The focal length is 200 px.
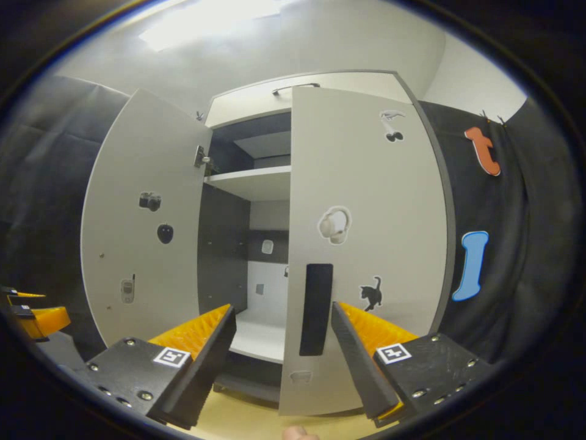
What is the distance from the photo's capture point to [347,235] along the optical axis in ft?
0.837

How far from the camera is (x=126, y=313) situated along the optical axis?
0.195 metres

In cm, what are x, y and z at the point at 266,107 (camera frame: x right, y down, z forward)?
(-5.8, -30.3, 39.2)

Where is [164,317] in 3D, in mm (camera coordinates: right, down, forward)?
(-249, 217, 277)

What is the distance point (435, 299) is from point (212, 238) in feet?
1.708

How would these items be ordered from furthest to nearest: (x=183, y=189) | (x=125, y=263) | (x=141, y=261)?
1. (x=183, y=189)
2. (x=141, y=261)
3. (x=125, y=263)

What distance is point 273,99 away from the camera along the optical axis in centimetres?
39.3

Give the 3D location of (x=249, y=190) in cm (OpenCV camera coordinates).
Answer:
(-12.3, -9.6, 53.9)

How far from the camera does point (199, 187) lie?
0.411 metres

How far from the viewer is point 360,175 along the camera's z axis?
265mm

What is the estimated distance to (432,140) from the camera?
0.905ft

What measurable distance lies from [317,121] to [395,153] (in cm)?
13.7

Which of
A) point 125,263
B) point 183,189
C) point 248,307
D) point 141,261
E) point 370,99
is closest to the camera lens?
point 125,263

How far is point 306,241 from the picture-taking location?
0.832 ft

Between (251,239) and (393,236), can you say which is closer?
(393,236)

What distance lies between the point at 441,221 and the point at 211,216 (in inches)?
19.88

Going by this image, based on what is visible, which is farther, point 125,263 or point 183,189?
point 183,189

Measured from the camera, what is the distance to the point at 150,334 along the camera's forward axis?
22.9 centimetres

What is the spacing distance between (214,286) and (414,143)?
0.594 m

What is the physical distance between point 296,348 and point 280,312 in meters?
0.469

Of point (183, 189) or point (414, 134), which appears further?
point (183, 189)

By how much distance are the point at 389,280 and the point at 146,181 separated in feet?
1.414

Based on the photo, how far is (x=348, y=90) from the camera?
1.137ft
